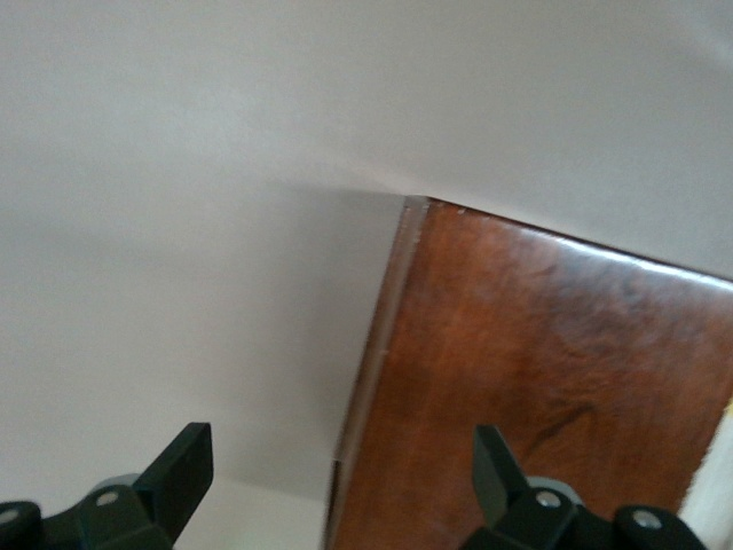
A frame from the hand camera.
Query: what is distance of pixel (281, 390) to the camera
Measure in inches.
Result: ~21.8 in
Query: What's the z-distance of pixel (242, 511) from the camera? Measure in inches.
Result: ~23.1 in
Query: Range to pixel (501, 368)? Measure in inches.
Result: ~12.7 in
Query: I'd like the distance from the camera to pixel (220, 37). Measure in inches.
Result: ~18.9 in
